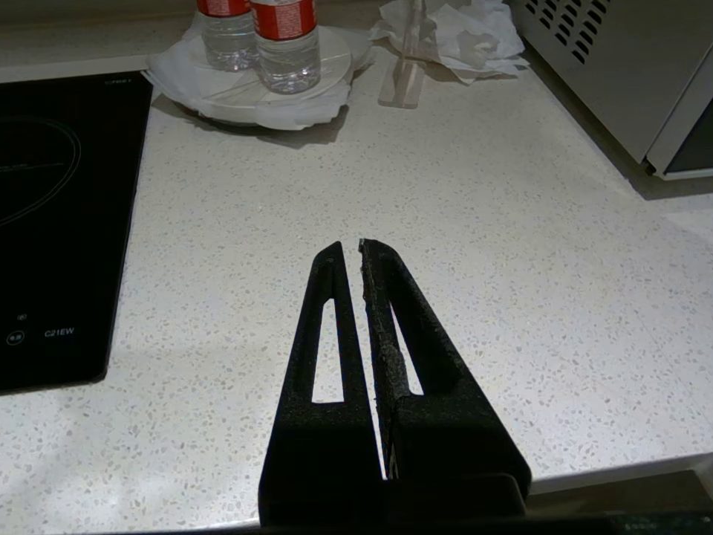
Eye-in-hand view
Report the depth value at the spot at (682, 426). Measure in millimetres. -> about 324 mm
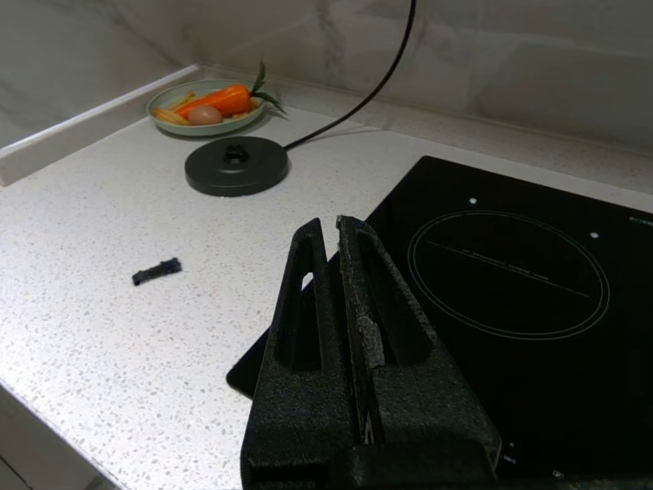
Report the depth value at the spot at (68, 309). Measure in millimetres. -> about 429 mm
